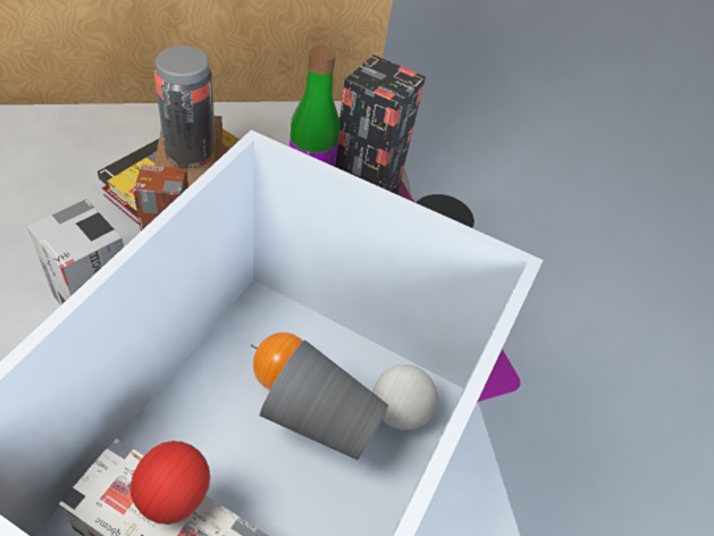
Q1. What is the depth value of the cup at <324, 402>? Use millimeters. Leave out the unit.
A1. 576

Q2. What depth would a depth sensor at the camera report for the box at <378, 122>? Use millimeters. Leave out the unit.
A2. 772

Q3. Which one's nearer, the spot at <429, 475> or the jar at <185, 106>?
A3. spot at <429, 475>

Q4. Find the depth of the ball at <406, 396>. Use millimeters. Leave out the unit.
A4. 644

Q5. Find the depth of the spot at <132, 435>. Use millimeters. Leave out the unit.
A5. 645

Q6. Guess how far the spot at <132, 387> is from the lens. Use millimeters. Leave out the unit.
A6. 621

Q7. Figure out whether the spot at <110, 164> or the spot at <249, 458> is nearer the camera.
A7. spot at <249, 458>

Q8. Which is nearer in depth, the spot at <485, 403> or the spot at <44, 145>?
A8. spot at <44, 145>

